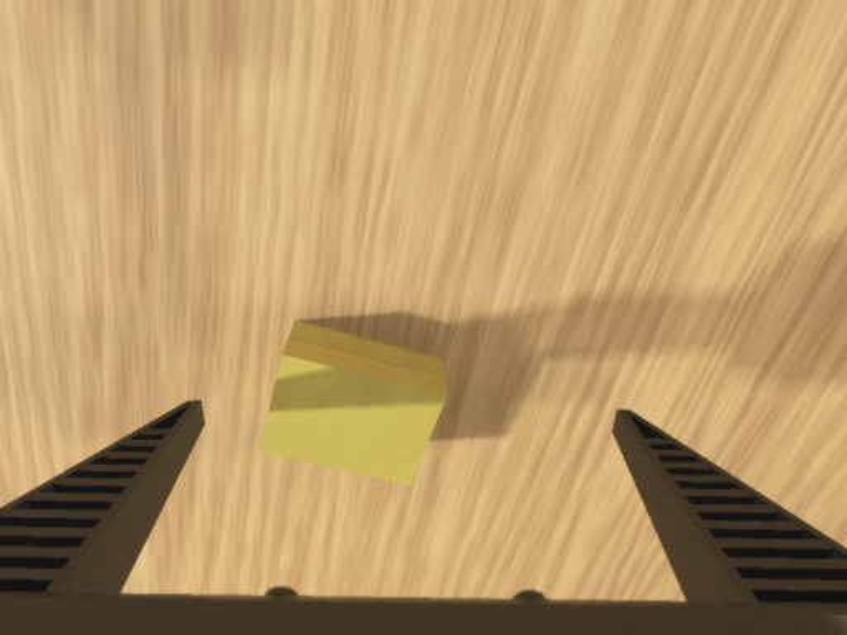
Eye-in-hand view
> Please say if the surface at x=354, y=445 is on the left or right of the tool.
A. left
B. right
A. left
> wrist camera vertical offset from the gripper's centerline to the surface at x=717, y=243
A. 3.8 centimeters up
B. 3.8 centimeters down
A. 3.8 centimeters up
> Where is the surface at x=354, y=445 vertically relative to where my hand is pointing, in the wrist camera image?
1.3 centimeters down
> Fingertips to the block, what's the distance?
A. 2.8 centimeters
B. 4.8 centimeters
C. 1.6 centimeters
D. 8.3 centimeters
C. 1.6 centimeters
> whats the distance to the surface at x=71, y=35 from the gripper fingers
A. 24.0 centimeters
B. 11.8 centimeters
B. 11.8 centimeters
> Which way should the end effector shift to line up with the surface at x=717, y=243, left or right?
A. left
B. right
B. right
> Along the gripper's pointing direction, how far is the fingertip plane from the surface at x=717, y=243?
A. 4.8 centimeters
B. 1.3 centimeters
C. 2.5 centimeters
C. 2.5 centimeters
